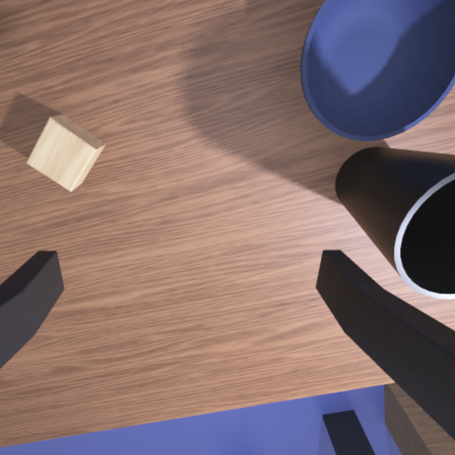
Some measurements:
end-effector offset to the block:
left: 9.0 centimeters, then up: 2.5 centimeters, then forward: 12.2 centimeters
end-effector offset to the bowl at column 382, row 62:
right: 13.5 centimeters, then up: 8.3 centimeters, then forward: 13.7 centimeters
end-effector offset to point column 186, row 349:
left: 0.7 centimeters, then down: 19.0 centimeters, then forward: 14.7 centimeters
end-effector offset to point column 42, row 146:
left: 10.6 centimeters, then up: 2.9 centimeters, then forward: 12.3 centimeters
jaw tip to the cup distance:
19.0 centimeters
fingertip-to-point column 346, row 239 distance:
20.7 centimeters
